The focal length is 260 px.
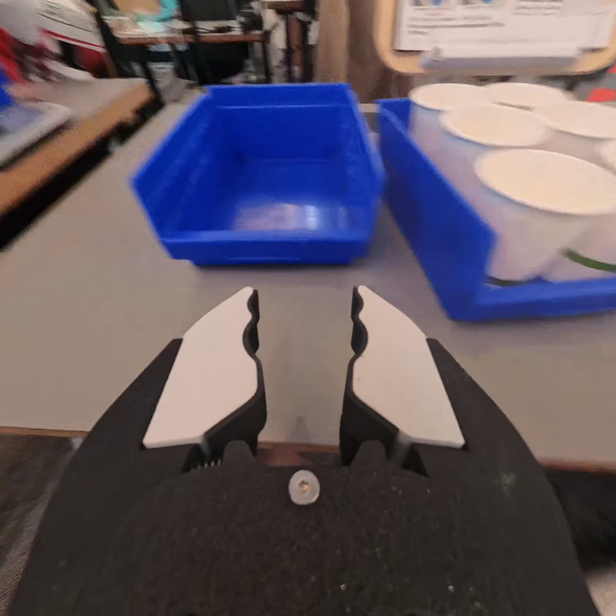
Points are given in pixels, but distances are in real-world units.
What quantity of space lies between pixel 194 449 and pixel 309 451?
0.154 metres

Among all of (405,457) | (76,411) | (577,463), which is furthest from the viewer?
(76,411)

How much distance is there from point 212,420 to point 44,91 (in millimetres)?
912

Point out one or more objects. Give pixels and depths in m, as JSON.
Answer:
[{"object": "empty blue bin", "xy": [266, 180], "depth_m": 0.412}]

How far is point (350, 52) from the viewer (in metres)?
1.363

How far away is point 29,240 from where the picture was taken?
1.090 ft

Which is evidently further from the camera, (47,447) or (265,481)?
(47,447)

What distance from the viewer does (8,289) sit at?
11.08 inches

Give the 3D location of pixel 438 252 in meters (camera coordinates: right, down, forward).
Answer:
(0.121, -0.051, 0.239)

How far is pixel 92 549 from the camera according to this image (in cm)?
4.2

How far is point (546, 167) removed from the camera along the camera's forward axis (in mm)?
201

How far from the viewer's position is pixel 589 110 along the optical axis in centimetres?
25.8

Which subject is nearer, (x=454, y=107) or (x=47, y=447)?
(x=454, y=107)

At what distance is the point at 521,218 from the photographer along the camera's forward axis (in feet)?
0.585

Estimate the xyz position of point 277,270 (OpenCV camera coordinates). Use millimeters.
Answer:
(-34, -42, 291)

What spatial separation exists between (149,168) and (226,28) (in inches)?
95.00

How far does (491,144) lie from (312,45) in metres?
1.934

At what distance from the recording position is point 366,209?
25.5 cm
